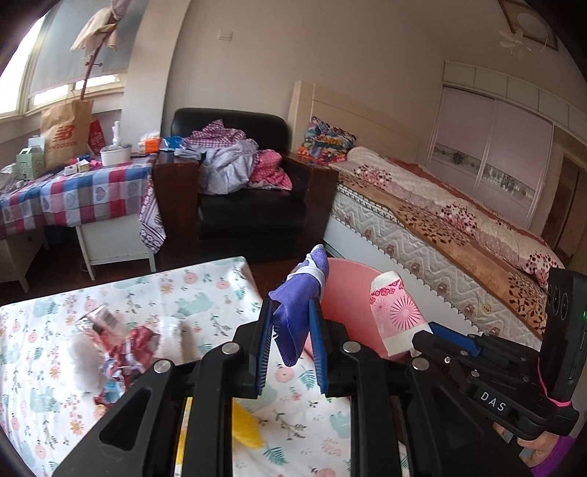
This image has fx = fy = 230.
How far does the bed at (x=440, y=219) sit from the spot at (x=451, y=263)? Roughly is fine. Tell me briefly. Roughly 309 mm in a straight line.
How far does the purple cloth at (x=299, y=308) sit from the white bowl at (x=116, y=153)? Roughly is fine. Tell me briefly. Roughly 1119 mm in a straight line.
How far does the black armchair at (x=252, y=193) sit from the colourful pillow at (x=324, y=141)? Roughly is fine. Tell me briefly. Roughly 778 mm in a straight line.
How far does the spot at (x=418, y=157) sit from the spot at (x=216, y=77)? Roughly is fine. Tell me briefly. Roughly 2625 mm in a straight line.
